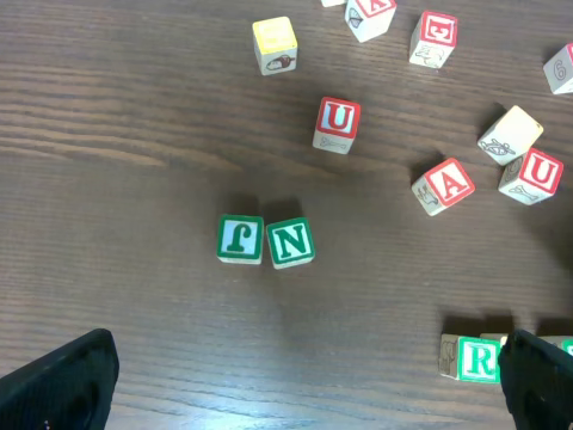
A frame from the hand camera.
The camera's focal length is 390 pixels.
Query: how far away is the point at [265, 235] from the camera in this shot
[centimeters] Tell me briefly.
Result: Looks like 30.0cm.
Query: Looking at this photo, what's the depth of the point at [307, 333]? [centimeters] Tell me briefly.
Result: Somewhere near 28.5cm.
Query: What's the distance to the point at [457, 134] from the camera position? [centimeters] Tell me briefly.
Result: Close to 32.4cm.
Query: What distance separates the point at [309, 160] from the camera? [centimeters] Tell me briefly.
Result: 31.6cm or so.
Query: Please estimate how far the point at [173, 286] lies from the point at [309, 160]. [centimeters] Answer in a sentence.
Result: The distance is about 14.3cm.
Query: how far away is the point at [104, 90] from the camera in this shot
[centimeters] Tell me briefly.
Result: Close to 32.6cm.
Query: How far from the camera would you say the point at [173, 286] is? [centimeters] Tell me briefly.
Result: Roughly 29.1cm.
